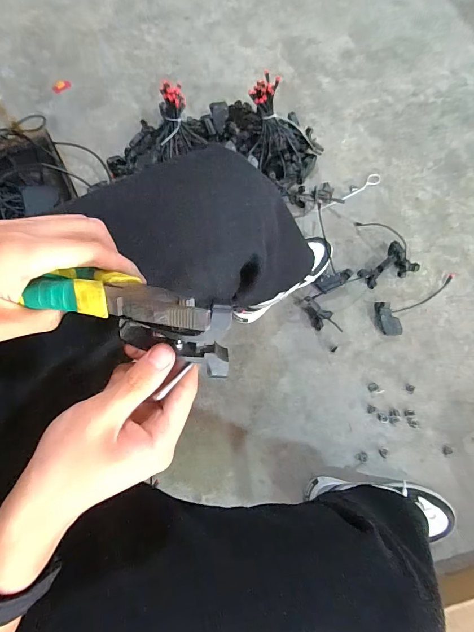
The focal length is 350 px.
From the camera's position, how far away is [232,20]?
1.066 metres

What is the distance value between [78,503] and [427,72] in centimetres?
129.7

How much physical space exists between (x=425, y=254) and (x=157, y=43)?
97.2 centimetres

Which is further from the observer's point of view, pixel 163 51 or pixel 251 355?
pixel 163 51

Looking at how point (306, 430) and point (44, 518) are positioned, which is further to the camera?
point (306, 430)

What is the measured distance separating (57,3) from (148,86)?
50.0 cm

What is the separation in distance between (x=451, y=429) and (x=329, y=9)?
48.93 inches

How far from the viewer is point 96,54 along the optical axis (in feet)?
3.330

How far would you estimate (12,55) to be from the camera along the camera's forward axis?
103.4 cm

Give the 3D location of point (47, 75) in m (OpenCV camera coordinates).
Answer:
(-0.546, -0.692, 1.013)

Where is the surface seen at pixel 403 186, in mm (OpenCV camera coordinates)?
(421, -327, 889)

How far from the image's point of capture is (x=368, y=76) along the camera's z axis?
994mm

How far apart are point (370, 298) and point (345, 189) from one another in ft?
0.948

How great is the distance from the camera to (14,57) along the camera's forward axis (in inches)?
40.69

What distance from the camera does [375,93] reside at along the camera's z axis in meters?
0.971

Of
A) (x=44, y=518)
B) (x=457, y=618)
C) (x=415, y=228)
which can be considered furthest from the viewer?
(x=415, y=228)

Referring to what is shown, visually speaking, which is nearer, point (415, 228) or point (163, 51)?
point (415, 228)

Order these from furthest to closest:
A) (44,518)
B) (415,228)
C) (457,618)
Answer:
(415,228) → (457,618) → (44,518)

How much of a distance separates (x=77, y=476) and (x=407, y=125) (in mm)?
1110

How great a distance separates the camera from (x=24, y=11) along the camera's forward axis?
108.7cm

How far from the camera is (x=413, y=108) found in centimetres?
96.6

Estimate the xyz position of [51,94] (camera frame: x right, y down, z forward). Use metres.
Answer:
(-0.523, -0.623, 0.992)

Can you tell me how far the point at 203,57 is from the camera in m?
1.032
